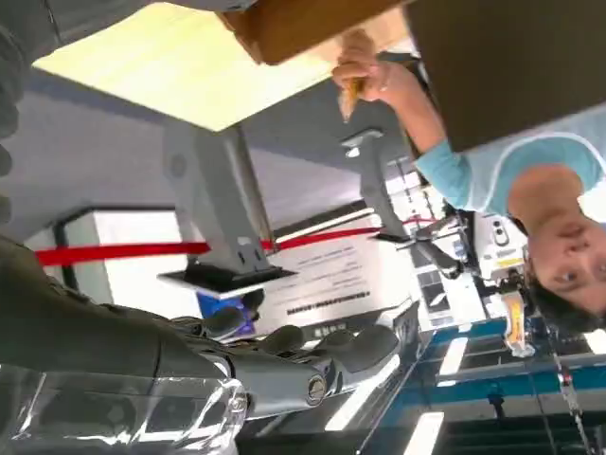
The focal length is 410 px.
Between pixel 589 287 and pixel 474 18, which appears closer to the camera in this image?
pixel 474 18

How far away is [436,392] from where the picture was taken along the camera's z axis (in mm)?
4417

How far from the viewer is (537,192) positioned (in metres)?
0.82

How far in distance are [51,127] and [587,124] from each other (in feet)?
7.22

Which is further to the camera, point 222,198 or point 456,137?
point 222,198

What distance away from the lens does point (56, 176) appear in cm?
257.0

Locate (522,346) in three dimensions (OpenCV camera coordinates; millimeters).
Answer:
(1014, 552, 1915)

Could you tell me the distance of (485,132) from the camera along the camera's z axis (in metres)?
0.30

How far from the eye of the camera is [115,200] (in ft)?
10.91

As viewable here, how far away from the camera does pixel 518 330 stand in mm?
1920

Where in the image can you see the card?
[347,97]

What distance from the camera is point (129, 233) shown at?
3.53 m

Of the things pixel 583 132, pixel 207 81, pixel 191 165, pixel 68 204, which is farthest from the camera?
pixel 68 204

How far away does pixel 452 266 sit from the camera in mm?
2202

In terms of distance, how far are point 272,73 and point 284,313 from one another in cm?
789.4

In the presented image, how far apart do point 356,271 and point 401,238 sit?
4.18 meters

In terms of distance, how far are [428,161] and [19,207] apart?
9.908ft

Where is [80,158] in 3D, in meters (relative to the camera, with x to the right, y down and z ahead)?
(-1.345, -0.414, 2.417)
